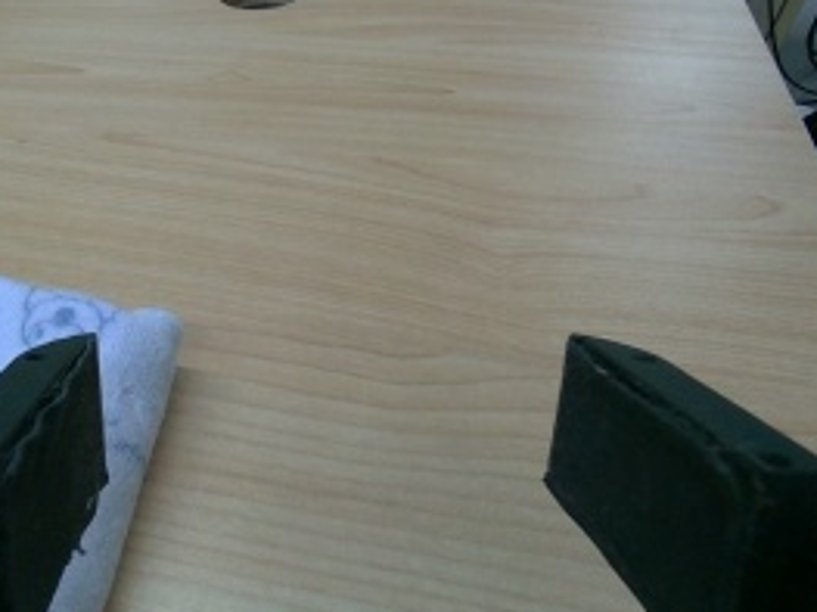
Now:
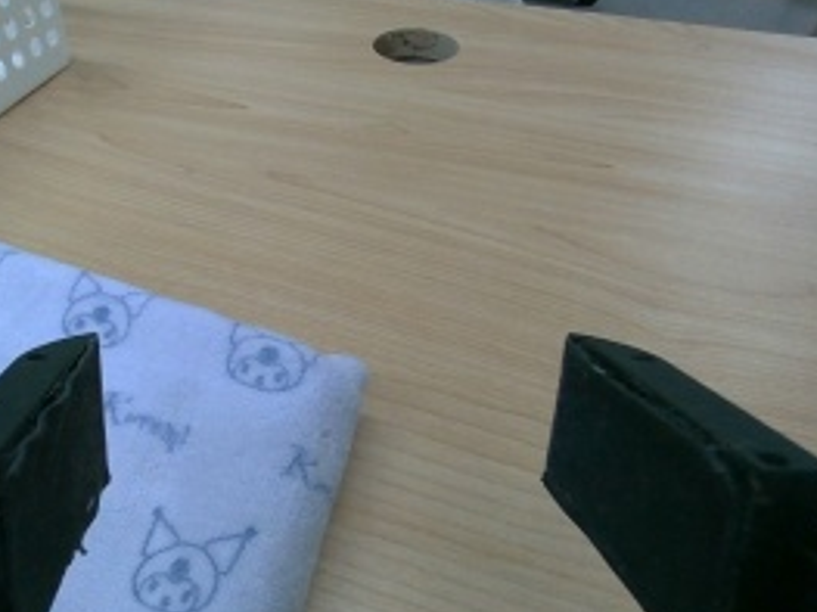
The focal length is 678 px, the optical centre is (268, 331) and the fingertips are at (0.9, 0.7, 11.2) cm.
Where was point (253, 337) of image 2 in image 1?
[48, 299]
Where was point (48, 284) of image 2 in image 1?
out of view
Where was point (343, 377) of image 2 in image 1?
[147, 330]
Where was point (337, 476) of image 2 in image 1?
[145, 434]
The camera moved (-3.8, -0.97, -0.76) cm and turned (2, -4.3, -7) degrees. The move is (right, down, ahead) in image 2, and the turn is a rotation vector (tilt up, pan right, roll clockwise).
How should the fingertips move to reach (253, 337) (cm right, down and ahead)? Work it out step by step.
Same point in image 1: (48, 299)
Lens distortion: small
With the camera's turn undone = (48, 299) rotated by (-2, 4.3, 7) degrees = (107, 300)
Disparity in x = 107 - 253 = -146 px
Pixels from centre = 107 - 268 = -161 px
Depth = (focal length * move right - pixels from centre * move ahead) / disparity = (678 * (-3.8) - (-161) * (-0.76)) / (-146) = (-2576.4 - 122.36) / (-146) = -2698.76 / (-146) = 18.5 cm
Right of the camera = (x - centre x) * depth / focal length = (253 - 268) * 18.5 / 678 = -0.4 cm
Down from the camera = (y - centre y) * depth / focal length = (337 - 331) * 18.5 / 678 = 0.2 cm
Offset = (right, down, depth) - fingertips = (-0.4, 0.2, 18.5) - (0.9, 0.7, 11.2) = (-1.3, -0.5, 7.3) cm
If I closed now, would that point be between the fingertips? no
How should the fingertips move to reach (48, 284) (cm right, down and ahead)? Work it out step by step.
Same point in image 1: out of view, so can't triangulate
Depth by eye ~ 20.3 cm
Right of the camera = (x - centre x) * depth / focal length = (48 - 268) * 20.3 / 678 = -6.6 cm
Down from the camera = (y - centre y) * depth / focal length = (284 - 331) * 20.3 / 678 = -1.4 cm
Offset = (right, down, depth) - fingertips = (-6.6, -1.4, 20.3) - (0.9, 0.7, 11.2) = (-7.5, -2.1, 9.1) cm
If I closed now, would that point be between the fingertips? no
